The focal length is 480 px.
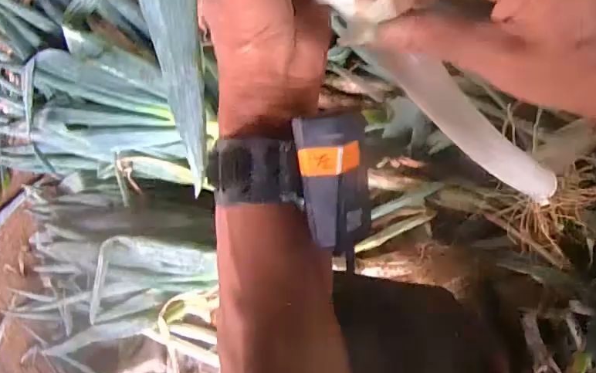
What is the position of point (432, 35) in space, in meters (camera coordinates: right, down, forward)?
(0.059, -0.071, 0.210)

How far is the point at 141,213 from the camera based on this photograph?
0.834 m

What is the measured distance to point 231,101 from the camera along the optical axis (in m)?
0.263

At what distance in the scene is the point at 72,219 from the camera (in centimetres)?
92.0

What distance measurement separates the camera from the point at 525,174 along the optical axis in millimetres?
342

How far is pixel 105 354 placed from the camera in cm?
92.4

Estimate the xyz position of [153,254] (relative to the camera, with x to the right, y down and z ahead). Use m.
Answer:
(-0.249, 0.105, 0.773)

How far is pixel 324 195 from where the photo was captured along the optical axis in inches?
9.77

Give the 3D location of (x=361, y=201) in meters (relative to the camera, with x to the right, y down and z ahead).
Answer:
(0.034, 0.008, 0.254)

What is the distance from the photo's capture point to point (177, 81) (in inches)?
12.89

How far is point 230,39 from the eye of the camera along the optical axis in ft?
0.830

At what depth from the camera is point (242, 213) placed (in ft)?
0.870
